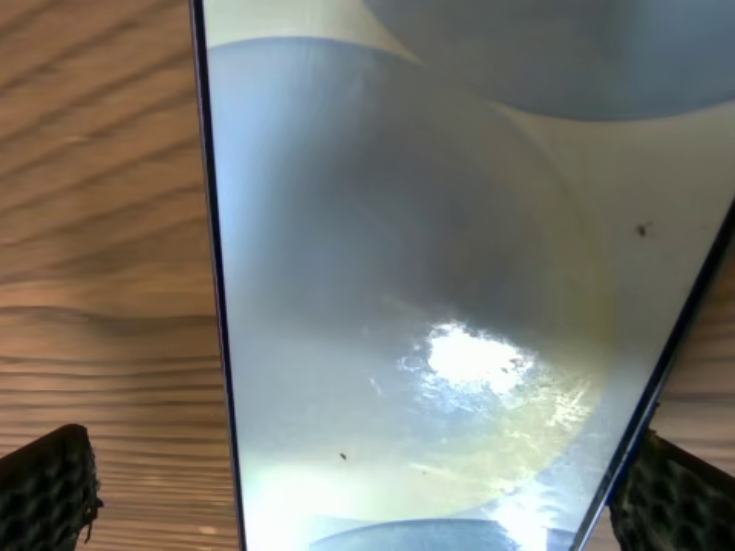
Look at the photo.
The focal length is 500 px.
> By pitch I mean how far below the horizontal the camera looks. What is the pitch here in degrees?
60
